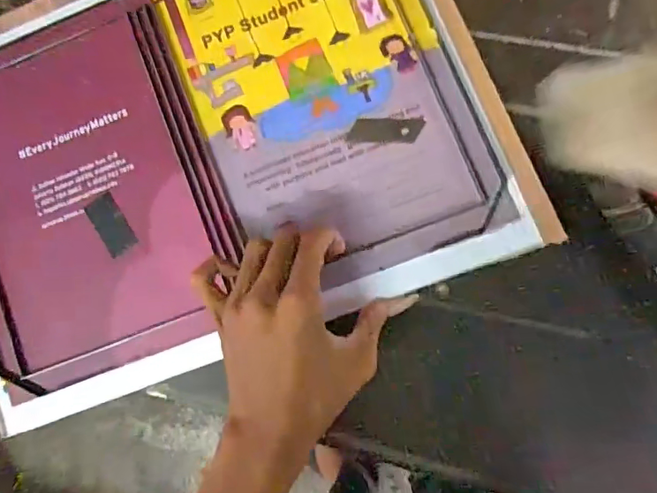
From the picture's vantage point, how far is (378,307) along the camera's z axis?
0.359 meters

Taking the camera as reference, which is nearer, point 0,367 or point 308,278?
point 308,278

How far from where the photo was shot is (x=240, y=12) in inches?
14.10

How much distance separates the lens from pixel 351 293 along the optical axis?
1.161ft

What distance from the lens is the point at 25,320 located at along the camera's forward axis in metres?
0.359

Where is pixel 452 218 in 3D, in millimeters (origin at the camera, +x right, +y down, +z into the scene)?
(85, -20, 363)

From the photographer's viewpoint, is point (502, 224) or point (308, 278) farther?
point (502, 224)

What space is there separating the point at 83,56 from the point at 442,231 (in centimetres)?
30.2

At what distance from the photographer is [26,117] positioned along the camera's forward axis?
0.353m

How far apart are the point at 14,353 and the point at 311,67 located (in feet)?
1.019

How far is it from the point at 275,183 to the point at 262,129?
0.137ft

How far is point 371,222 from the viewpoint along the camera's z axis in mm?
361

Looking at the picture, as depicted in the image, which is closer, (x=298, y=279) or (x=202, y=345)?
(x=298, y=279)

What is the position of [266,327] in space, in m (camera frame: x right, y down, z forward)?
(-0.036, 0.046, 0.291)

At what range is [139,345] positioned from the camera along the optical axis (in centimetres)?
36.4

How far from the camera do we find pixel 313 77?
360 millimetres

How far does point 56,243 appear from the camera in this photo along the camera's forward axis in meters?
0.355

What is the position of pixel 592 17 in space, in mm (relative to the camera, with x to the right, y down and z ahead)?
(192, -169, 380)

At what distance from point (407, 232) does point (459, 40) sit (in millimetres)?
143

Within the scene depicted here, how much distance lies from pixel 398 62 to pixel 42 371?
348 mm

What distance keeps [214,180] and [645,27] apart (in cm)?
33.6
